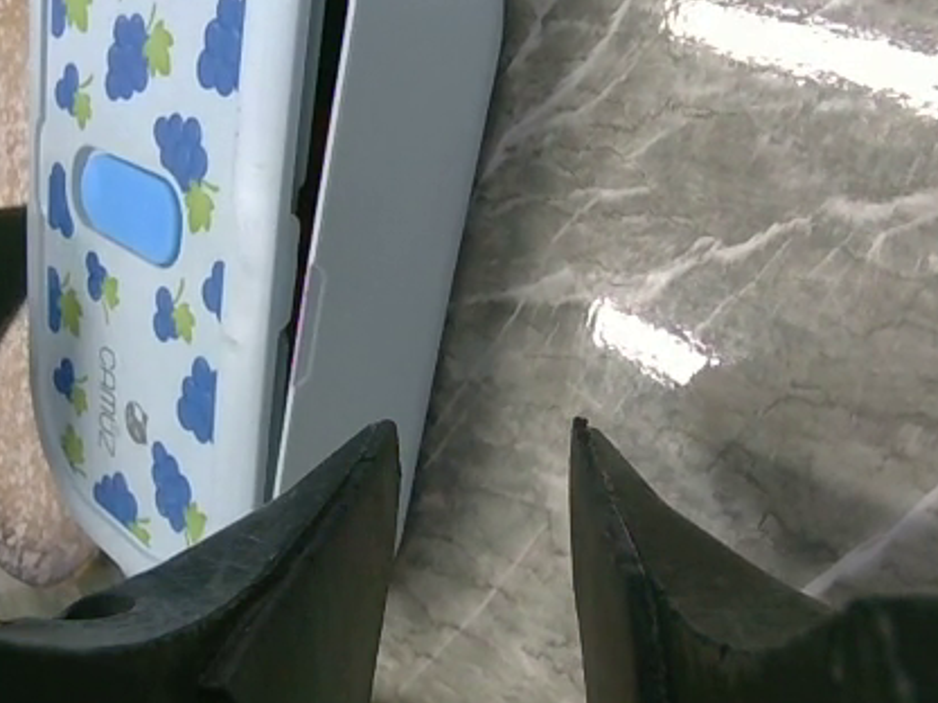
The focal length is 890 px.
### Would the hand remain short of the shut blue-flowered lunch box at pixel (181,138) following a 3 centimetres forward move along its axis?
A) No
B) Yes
B

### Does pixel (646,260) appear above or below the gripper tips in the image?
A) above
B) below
A

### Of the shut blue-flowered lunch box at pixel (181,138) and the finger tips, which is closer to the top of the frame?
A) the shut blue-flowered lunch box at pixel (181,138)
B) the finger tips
A

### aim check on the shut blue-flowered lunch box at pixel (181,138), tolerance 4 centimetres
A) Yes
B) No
B

